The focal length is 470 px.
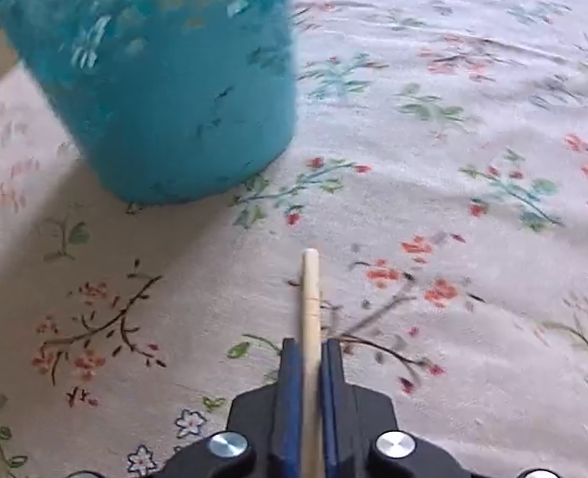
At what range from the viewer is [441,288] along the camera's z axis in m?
0.141

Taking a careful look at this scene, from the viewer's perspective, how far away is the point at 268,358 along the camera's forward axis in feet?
0.443

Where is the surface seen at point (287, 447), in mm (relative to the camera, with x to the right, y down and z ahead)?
(-1, 38, 79)

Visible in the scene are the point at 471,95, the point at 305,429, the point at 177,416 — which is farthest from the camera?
the point at 471,95

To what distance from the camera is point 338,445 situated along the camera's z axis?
0.259ft

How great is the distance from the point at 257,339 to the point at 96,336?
5.7cm

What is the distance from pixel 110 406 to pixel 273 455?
0.248ft

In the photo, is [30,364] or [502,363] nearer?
[502,363]

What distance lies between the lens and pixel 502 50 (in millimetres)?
224

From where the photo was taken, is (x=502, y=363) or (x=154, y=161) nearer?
(x=502, y=363)

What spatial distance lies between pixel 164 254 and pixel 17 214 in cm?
8.9

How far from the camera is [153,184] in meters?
0.173

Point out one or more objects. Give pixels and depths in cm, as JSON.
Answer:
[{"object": "pale wooden chopstick", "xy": [311, 310], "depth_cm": 13.8}, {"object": "floral tablecloth", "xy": [540, 159], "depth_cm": 17.0}]

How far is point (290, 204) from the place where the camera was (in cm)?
17.3

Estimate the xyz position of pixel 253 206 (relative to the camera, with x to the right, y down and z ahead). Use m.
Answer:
(-0.015, -0.012, 0.175)

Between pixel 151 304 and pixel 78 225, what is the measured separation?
0.059 m

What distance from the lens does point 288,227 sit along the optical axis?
16.6 centimetres

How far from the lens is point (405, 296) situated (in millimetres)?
142
